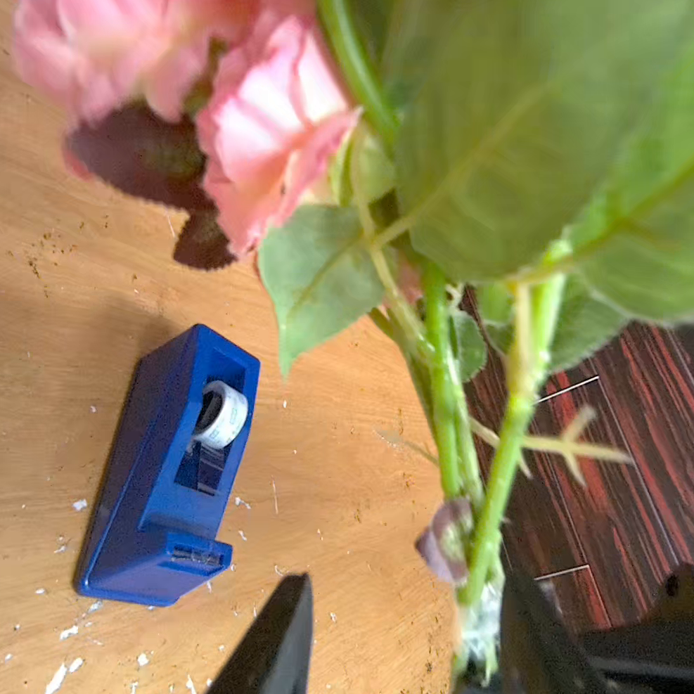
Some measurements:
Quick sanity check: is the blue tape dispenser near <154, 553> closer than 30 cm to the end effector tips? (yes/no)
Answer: yes
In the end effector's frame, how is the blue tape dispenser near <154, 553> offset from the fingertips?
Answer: 12.5 cm to the left, then 12.2 cm down, then 10.8 cm forward
